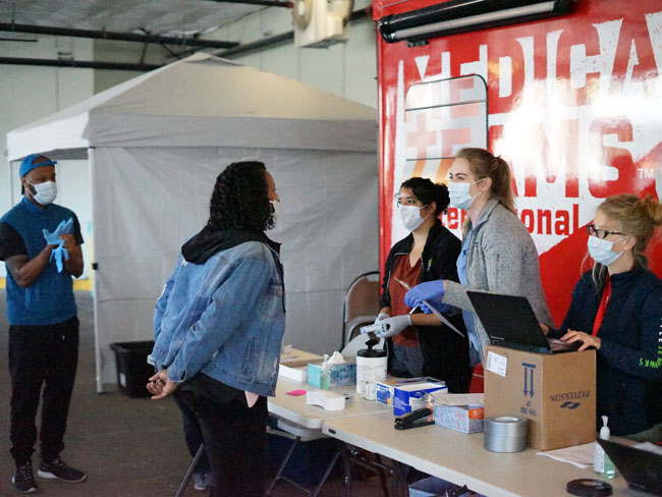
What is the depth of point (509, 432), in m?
2.379
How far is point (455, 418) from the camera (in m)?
2.621
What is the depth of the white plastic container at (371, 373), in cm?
312.7
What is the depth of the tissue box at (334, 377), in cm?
327.0
